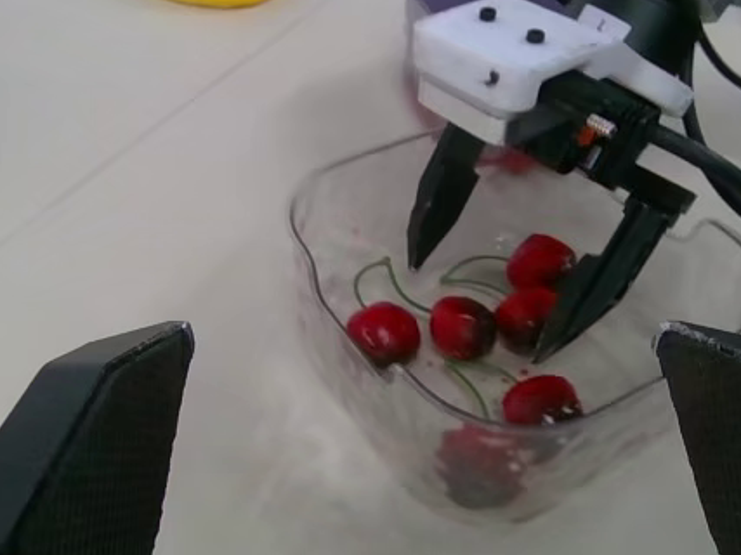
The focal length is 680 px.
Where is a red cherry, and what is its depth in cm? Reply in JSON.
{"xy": [382, 328], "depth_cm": 29.5}
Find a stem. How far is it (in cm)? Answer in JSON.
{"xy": [452, 370], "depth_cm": 30.3}
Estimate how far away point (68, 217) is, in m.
0.369
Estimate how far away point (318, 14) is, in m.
0.582
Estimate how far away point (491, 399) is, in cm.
29.3
